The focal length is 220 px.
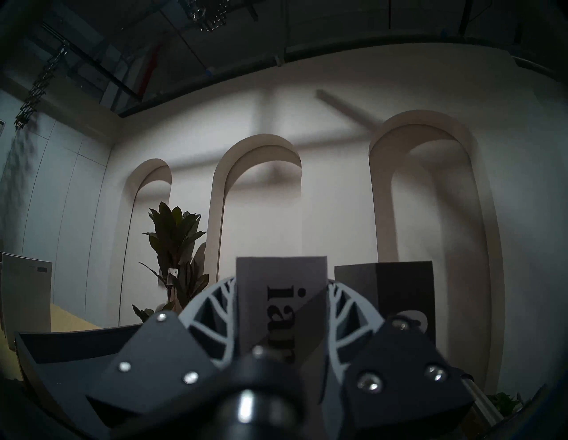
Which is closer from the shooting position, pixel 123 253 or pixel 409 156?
pixel 409 156

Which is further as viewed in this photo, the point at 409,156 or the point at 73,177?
the point at 73,177

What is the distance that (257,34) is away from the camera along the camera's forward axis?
10.345 ft

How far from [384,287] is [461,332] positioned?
5.487 ft

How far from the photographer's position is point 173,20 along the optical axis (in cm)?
281.2

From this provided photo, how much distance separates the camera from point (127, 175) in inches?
90.67

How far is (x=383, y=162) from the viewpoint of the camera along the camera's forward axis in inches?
64.42

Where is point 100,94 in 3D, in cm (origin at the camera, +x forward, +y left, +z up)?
(360.9, 367.8, 258.4)

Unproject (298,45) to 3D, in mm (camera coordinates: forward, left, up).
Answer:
(1953, -174, 1756)

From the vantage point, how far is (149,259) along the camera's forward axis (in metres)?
2.138

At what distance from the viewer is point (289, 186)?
1.842 metres

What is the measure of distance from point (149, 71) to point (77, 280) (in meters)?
3.737

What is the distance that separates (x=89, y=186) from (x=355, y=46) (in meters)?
3.256

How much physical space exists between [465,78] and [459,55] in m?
0.299

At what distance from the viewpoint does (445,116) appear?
4.576 ft

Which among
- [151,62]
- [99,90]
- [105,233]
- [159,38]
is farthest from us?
[99,90]

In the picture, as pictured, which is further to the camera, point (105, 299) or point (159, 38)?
point (159, 38)

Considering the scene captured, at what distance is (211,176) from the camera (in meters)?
1.892

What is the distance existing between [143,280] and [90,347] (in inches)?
79.22

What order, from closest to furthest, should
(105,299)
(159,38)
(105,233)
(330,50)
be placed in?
(330,50) < (105,299) < (105,233) < (159,38)

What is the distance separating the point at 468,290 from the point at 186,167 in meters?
2.491

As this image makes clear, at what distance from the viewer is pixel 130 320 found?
80.77 inches

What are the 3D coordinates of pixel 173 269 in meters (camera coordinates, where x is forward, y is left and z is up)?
(1.597, 0.822, -0.371)
